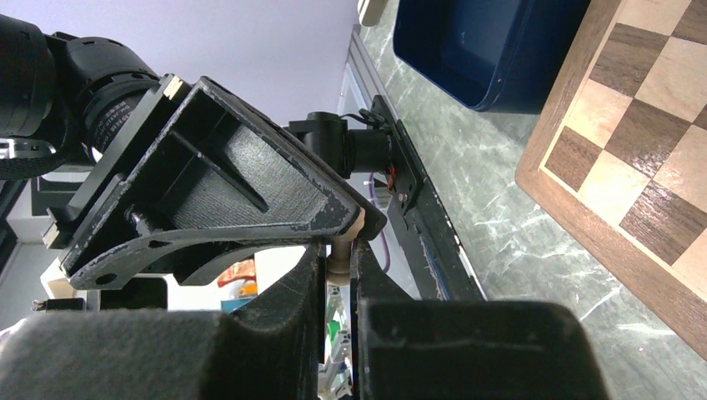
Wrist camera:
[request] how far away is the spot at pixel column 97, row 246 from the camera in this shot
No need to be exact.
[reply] 0.15 m
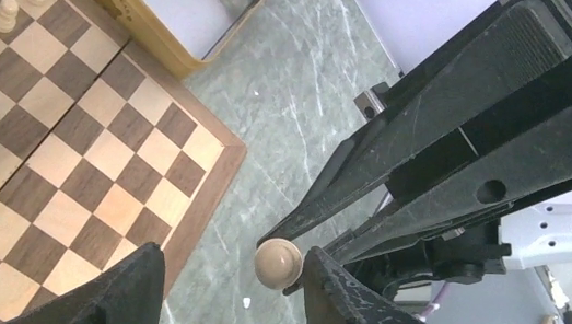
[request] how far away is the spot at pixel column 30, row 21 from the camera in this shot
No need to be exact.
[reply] 0.34 m
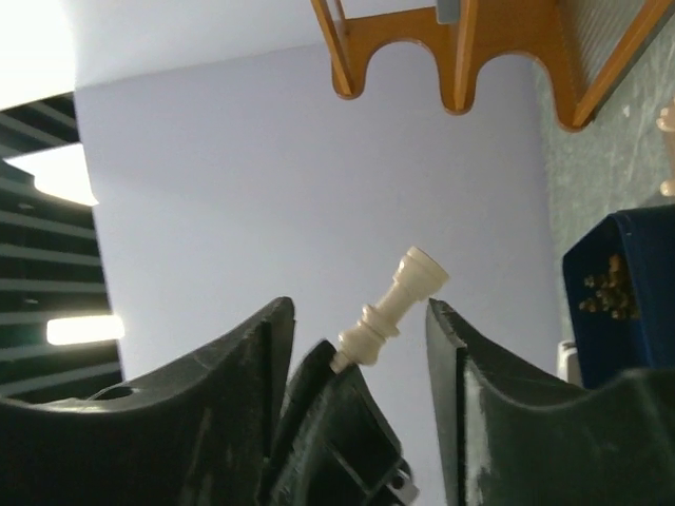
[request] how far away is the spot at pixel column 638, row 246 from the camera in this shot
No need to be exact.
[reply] 0.33 m
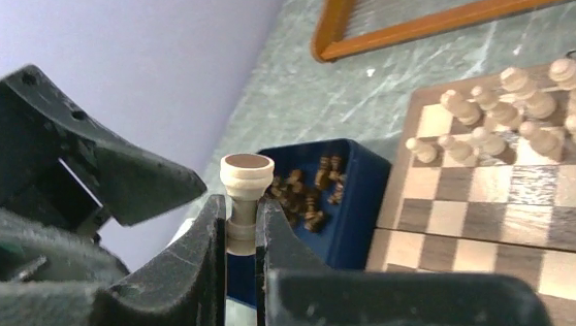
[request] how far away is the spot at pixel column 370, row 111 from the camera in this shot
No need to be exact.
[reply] 0.53 m
